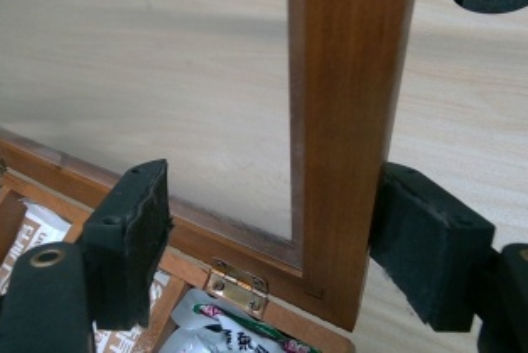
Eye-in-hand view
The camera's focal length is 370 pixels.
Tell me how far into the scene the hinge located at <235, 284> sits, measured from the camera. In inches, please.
The camera is 5.4in from the hinge located at <235, 284>.

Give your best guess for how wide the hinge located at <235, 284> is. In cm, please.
Probably around 1.2cm.

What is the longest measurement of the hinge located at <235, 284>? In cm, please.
It comes to about 2.4cm.

